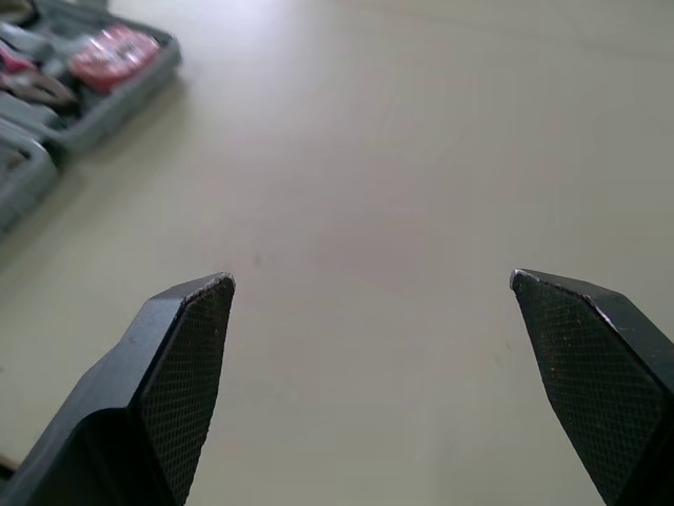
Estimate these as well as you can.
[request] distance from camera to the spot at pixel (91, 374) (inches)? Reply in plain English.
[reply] Relative to the camera, the spot at pixel (91, 374) sits at a depth of 2.4 in.
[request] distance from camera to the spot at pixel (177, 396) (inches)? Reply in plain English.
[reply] Relative to the camera, the spot at pixel (177, 396) sits at a depth of 2.7 in.
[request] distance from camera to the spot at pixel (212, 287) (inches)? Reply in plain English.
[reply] Relative to the camera, the spot at pixel (212, 287) sits at a depth of 3.5 in.
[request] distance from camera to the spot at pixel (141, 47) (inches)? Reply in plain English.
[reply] Relative to the camera, the spot at pixel (141, 47) sits at a depth of 12.4 in.
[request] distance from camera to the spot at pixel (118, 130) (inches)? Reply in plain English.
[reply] Relative to the camera, the spot at pixel (118, 130) sits at a depth of 11.7 in.
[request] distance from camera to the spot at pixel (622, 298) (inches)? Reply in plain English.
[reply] Relative to the camera, the spot at pixel (622, 298) sits at a depth of 3.0 in.
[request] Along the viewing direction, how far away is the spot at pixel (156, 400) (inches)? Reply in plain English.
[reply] The distance between the lens and the spot at pixel (156, 400) is 2.4 in.
